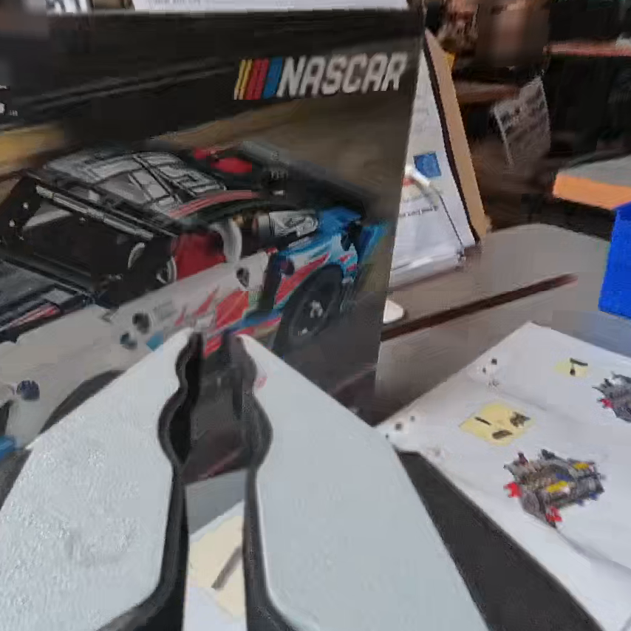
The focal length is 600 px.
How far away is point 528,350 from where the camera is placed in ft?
1.839

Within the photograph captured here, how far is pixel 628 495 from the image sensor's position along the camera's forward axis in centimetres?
38.9

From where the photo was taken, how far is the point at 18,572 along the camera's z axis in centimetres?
6.6

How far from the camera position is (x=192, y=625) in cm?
27.0

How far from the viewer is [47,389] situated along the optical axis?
0.296m

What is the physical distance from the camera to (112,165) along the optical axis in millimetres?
276

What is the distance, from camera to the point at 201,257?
0.318m

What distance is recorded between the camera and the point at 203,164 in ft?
0.983

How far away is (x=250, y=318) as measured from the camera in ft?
1.146
